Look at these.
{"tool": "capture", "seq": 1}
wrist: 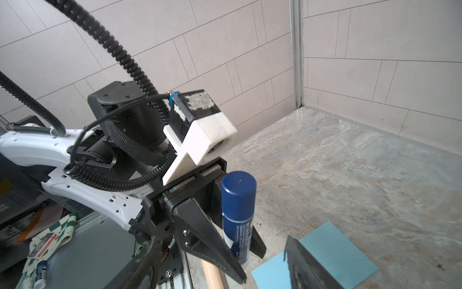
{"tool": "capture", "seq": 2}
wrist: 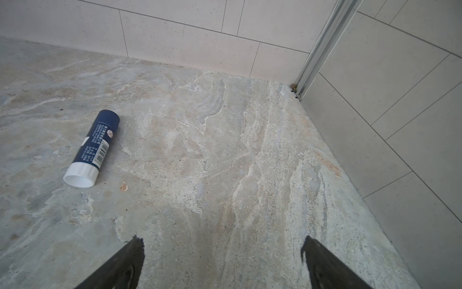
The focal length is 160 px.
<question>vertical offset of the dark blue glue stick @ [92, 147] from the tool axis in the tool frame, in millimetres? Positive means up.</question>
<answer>14</answer>
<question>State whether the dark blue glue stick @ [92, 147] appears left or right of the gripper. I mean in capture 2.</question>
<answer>left</answer>
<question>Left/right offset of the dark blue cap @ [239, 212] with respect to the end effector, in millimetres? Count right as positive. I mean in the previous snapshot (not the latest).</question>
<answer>13</answer>
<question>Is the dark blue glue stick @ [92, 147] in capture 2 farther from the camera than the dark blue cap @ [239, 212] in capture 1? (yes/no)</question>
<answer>Yes</answer>
